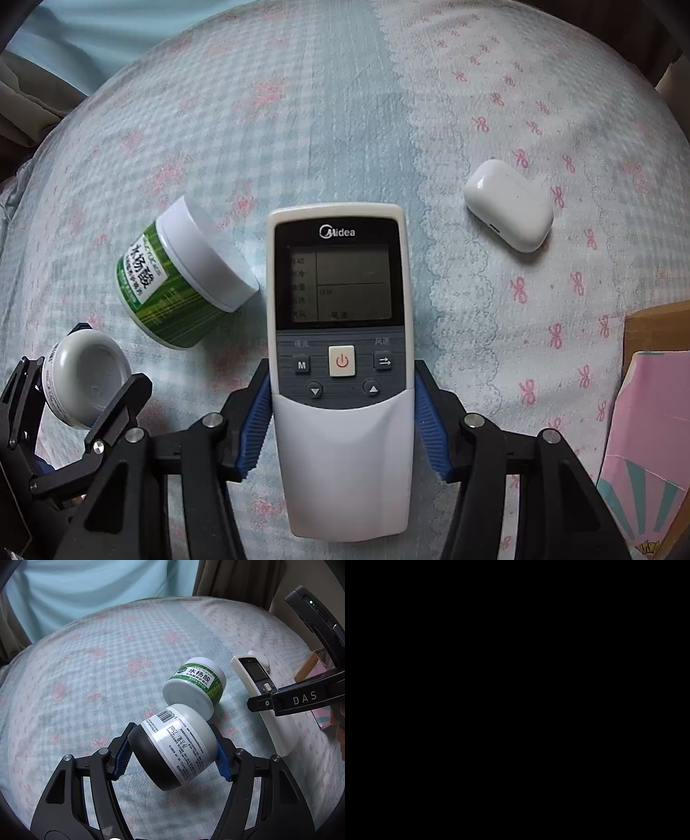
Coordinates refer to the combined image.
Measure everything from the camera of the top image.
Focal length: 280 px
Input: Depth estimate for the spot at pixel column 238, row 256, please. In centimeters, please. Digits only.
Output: 15.0
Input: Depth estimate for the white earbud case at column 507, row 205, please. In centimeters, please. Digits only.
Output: 13.3
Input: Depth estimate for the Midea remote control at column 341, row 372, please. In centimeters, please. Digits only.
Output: 9.8
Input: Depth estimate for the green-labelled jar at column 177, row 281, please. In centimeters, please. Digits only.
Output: 10.6
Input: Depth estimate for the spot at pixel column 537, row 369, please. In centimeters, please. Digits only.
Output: 12.6
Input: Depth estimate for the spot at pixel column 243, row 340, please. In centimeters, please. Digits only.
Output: 15.2
